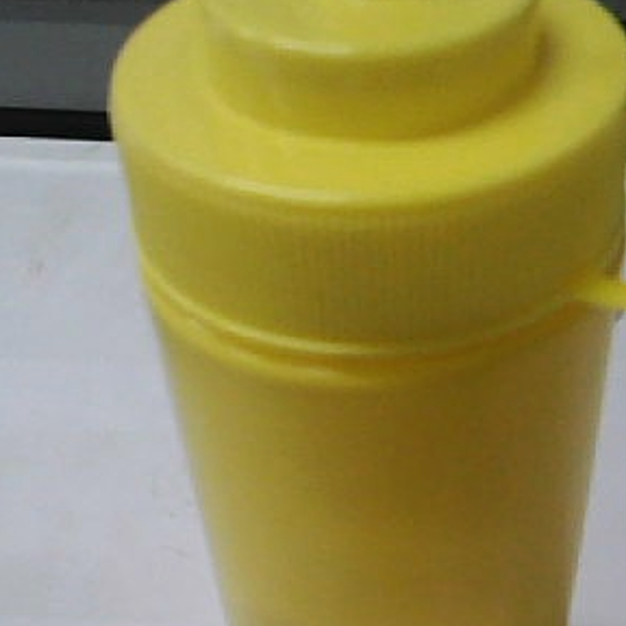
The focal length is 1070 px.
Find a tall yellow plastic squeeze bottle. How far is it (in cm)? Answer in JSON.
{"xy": [374, 144], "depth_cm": 11.2}
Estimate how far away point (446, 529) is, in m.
0.141
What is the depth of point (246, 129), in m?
0.116
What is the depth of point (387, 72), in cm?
10.8
